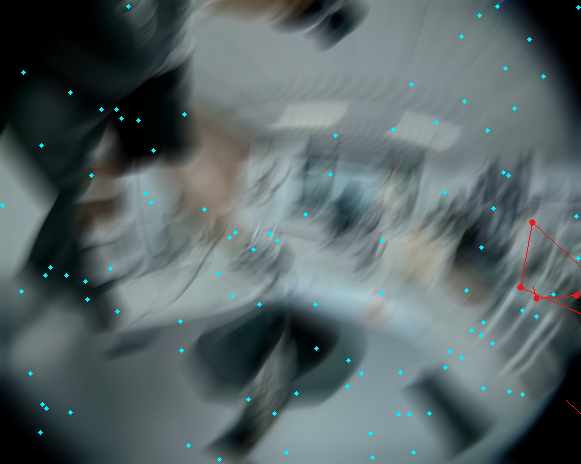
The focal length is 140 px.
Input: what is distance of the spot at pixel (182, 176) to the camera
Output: 0.238 m
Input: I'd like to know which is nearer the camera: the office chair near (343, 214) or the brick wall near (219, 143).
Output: the brick wall
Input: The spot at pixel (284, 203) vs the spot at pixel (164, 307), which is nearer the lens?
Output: the spot at pixel (164, 307)
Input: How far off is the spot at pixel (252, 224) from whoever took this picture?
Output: 0.864 m
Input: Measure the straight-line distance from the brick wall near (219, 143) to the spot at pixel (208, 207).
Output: 2.999 m
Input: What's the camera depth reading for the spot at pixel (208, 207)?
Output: 0.308 m
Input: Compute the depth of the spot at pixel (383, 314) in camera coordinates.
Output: 0.429 m
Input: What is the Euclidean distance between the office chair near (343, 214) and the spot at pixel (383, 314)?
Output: 3.011 m
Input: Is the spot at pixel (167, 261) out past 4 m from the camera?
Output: no
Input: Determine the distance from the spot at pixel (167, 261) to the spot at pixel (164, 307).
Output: 0.854 m
